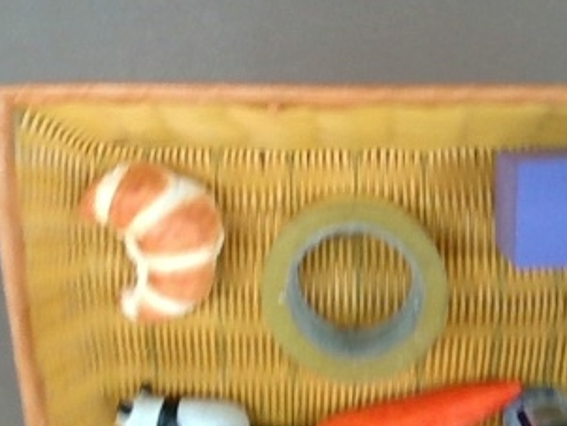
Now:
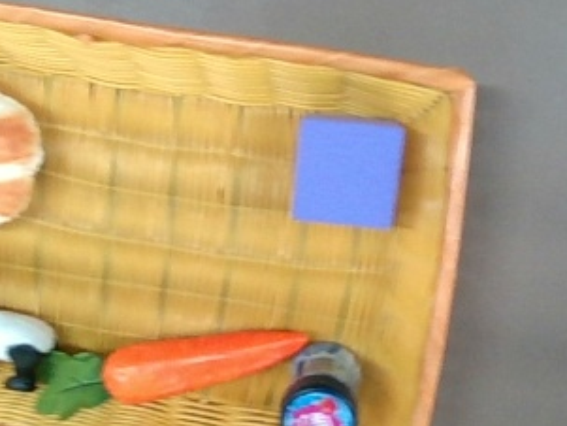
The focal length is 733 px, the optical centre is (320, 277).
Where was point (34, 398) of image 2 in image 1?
out of view
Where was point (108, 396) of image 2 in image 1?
out of view
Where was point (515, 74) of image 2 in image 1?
out of view
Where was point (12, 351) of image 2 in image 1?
out of view
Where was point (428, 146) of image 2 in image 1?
out of view
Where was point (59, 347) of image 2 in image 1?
out of view
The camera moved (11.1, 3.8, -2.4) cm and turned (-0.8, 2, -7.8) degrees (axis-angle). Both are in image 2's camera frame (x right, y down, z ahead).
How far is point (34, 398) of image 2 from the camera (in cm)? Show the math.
Match in image 1: out of view, so can't triangulate
Depth by eye: about 51.0 cm
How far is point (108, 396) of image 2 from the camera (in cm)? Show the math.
Match in image 1: out of view, so can't triangulate
Depth by eye: about 52.0 cm
